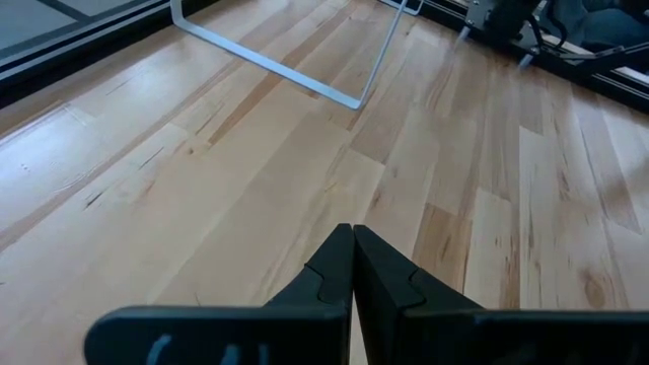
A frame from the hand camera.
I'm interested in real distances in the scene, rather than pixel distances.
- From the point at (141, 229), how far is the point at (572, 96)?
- Around 58.7 cm, point to point.
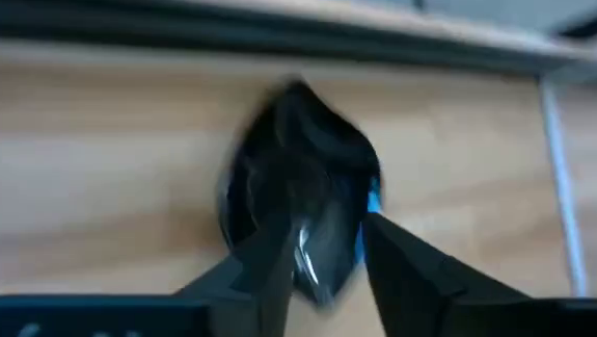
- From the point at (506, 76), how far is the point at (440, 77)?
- Around 7.9 cm, point to point.
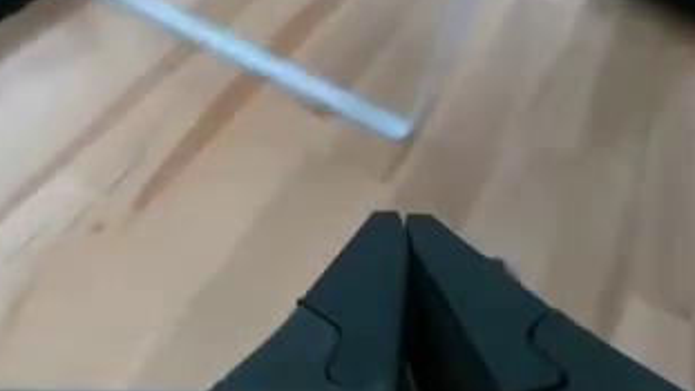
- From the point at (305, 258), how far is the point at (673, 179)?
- Around 24.5 cm, point to point.
